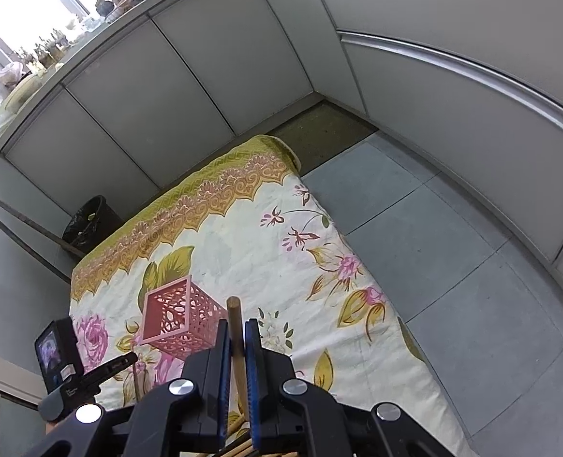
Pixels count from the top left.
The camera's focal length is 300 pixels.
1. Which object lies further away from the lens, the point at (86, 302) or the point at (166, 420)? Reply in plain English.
the point at (86, 302)
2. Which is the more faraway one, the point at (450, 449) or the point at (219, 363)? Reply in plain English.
The more distant is the point at (450, 449).
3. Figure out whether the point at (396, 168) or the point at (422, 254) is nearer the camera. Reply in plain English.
The point at (422, 254), it seems.
